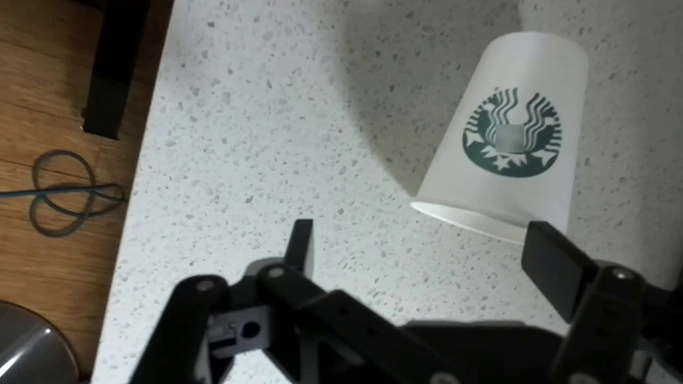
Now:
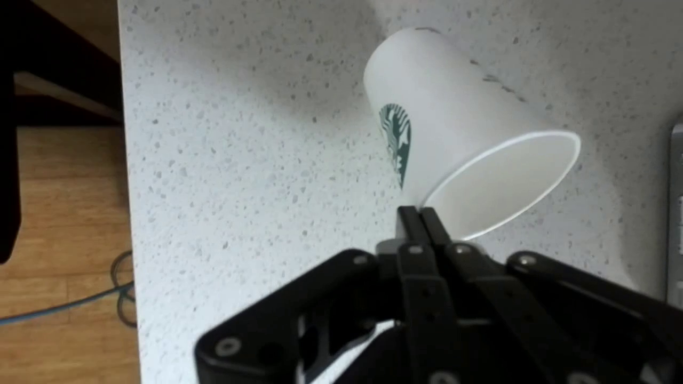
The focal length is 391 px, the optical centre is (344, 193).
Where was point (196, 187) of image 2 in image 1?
[235, 121]
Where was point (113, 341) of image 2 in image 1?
[15, 244]
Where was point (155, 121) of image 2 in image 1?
[210, 24]
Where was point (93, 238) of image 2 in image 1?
[21, 122]
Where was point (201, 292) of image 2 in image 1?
[205, 245]
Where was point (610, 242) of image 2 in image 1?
hidden
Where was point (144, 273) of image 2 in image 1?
[143, 205]
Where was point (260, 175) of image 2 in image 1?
[313, 131]
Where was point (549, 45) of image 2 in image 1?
[639, 92]
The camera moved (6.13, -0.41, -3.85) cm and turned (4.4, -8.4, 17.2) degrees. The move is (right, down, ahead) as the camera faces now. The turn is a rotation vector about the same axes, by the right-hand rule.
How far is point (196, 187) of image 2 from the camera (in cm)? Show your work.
Match in image 1: (235, 121)
Lens distortion: small
Without the rotation = (235, 121) rotated by (-4.4, 8.4, -17.2) degrees = (283, 179)
Shift in x = 283 - 196 = 87 px
Pixels from centre = 283 - 344 = -61 px
Depth = (focal length · move right - pixels from centre · move ahead) / shift = (391 · 6.13 - (-61) · (-3.85)) / 87 = (2396.83 - 234.85) / 87 = 2161.98 / 87 = 24.9 cm
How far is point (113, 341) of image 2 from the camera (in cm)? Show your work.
Match in image 1: (15, 244)
Lens distortion: small
Without the rotation = (15, 244) rotated by (-4.4, 8.4, -17.2) degrees = (127, 348)
Shift in x = 127 - 113 = 14 px
Pixels from centre = 127 - 344 = -217 px
Depth = (focal length · move right - pixels from centre · move ahead) / shift = (391 · 6.13 - (-217) · (-3.85)) / 14 = (2396.83 - 835.45) / 14 = 1561.38 / 14 = 111.5 cm
